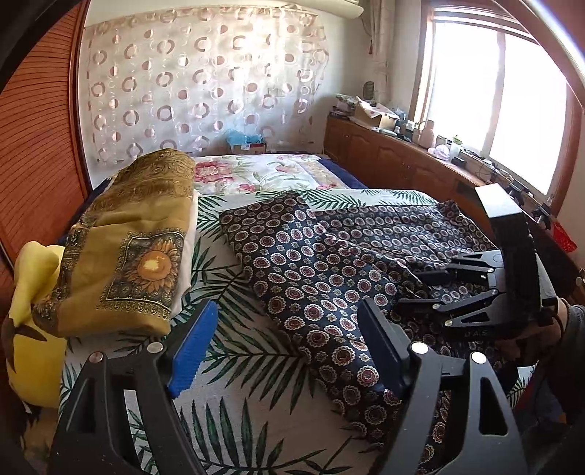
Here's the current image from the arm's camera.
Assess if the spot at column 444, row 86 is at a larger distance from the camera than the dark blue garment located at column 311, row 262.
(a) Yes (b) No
(a) Yes

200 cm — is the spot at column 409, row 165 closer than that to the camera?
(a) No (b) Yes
(b) Yes

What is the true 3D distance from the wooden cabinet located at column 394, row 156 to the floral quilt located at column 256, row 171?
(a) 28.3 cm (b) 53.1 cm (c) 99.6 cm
(c) 99.6 cm

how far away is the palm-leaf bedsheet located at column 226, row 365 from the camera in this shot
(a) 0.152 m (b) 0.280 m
(a) 0.152 m

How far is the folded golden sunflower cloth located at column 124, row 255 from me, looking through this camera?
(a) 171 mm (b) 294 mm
(a) 171 mm

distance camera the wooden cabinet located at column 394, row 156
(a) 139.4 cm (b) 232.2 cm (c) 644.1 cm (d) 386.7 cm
(a) 139.4 cm

